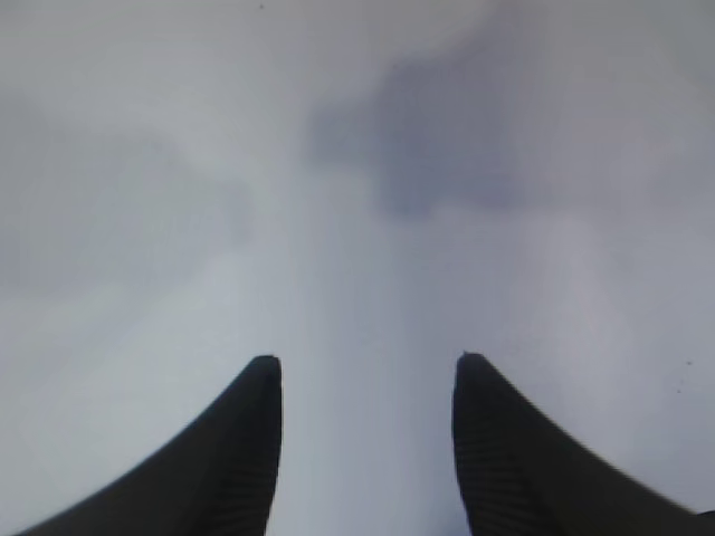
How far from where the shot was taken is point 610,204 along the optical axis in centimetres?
24.2

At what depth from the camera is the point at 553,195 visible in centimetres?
24.0

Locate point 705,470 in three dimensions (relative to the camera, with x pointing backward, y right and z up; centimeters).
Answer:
(-25.9, 16.2, -10.3)

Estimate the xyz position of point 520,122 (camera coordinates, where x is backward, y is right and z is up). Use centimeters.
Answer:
(-23.6, 6.9, 5.5)

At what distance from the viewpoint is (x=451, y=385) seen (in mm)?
245

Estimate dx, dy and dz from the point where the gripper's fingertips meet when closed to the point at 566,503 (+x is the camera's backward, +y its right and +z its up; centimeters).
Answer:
(5.3, 2.3, 0.1)

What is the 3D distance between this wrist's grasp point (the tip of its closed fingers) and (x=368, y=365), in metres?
0.12

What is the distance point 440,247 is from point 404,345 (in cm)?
4.6

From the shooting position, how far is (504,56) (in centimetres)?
23.2

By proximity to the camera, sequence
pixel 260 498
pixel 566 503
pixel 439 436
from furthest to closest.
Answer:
pixel 439 436, pixel 260 498, pixel 566 503

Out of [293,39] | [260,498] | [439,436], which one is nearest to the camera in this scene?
[260,498]

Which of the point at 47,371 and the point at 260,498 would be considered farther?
the point at 47,371

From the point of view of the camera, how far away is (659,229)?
245mm

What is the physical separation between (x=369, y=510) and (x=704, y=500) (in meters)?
0.16

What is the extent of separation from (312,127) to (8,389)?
168 millimetres

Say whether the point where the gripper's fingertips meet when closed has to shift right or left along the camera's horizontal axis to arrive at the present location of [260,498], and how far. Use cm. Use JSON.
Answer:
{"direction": "left", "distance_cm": 2.0}

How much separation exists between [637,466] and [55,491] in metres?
0.26

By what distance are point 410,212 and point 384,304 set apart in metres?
0.04

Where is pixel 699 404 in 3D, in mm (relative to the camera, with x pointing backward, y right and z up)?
(-255, 157, -71)

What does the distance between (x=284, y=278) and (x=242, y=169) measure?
0.05 metres

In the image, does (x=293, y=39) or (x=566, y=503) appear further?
(x=293, y=39)

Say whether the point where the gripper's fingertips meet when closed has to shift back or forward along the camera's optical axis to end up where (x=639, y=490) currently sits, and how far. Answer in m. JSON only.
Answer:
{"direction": "back", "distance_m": 0.050}

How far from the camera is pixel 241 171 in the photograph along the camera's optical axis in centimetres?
23.0

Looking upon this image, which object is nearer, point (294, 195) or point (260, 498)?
point (260, 498)

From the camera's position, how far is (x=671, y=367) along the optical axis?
252mm

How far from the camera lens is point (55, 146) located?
0.22 metres

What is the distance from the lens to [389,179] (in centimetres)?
23.4
